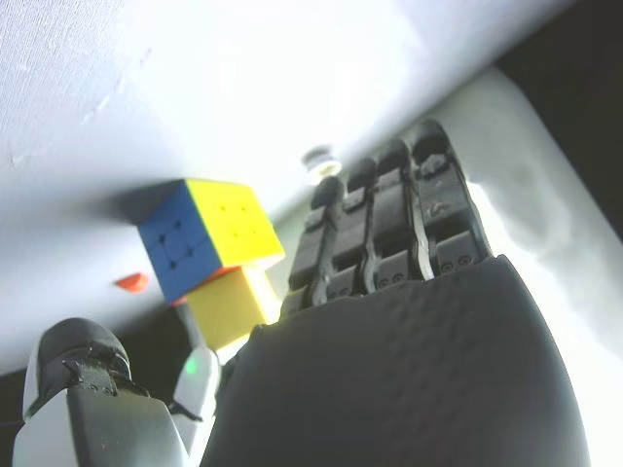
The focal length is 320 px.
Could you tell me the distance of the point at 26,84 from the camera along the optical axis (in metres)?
0.152

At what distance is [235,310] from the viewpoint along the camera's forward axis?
28.9cm

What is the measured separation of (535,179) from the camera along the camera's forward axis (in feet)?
1.208

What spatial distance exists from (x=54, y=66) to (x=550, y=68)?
46.0cm

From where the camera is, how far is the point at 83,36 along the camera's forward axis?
145mm

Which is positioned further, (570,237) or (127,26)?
(570,237)

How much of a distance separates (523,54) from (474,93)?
68 millimetres

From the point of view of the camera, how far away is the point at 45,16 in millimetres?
131

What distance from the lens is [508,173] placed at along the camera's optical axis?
1.243 feet

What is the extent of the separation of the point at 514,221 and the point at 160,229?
0.384 m

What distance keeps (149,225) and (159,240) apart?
0.070 ft

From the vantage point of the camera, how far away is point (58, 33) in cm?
13.9

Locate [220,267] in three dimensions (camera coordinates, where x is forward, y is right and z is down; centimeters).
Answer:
(27.4, -9.7, 1.6)

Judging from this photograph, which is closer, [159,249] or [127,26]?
[127,26]

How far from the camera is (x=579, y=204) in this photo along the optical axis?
0.353 meters

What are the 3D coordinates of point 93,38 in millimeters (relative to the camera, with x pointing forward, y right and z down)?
(148, -114, -100)

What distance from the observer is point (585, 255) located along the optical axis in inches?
13.72

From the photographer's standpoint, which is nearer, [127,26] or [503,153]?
[127,26]

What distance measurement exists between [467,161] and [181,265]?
1.133ft

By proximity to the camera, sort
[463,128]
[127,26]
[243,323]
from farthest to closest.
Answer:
[463,128] → [243,323] → [127,26]

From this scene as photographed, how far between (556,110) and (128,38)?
0.422 metres

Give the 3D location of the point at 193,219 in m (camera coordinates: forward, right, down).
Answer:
(0.288, -0.126, -0.026)

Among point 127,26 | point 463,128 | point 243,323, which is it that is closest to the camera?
point 127,26
